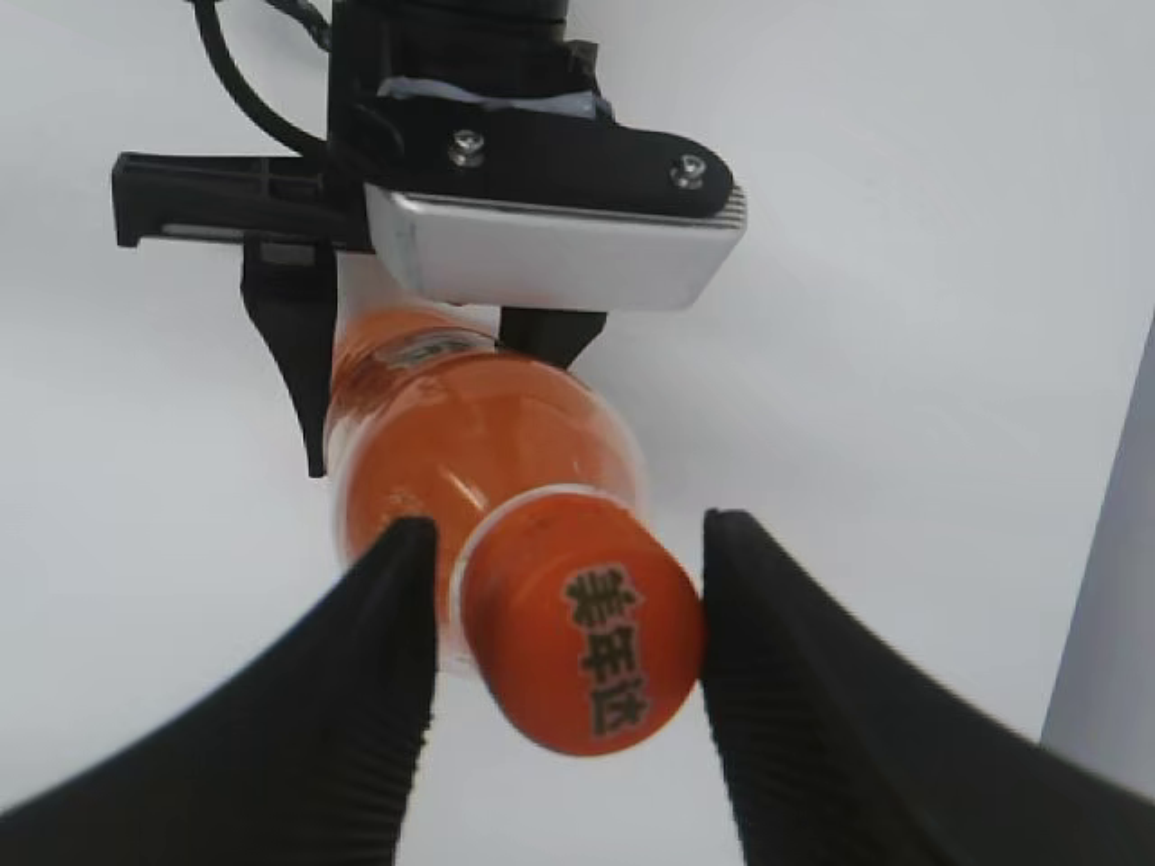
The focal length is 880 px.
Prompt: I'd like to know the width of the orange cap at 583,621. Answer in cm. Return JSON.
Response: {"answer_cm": 2.8}

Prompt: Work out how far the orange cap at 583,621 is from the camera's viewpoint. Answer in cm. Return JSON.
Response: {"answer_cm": 10.7}

